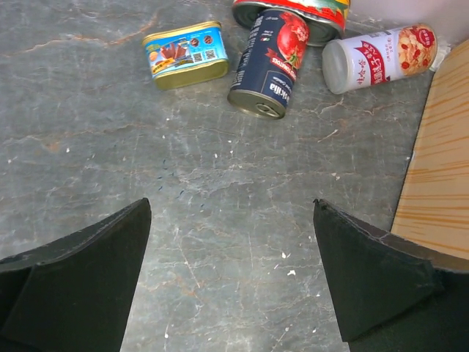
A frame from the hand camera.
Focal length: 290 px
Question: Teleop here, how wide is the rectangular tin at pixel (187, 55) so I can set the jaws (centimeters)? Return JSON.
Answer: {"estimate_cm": 9.1}

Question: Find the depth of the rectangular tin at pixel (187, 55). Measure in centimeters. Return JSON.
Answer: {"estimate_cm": 33.3}

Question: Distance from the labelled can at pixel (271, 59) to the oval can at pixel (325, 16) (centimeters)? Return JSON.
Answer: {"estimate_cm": 8.8}

